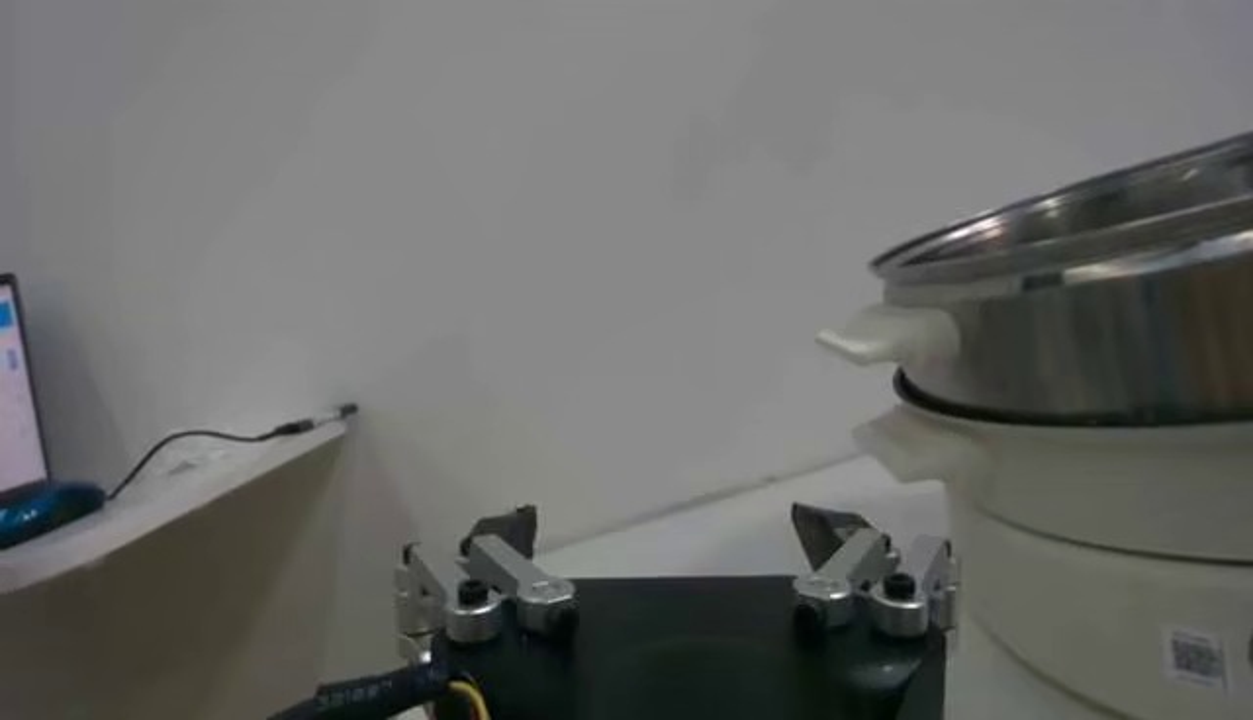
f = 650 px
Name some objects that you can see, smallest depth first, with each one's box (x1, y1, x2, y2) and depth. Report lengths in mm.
1. blue computer mouse: [0, 479, 106, 550]; 464 mm
2. laptop: [0, 274, 104, 548]; 469 mm

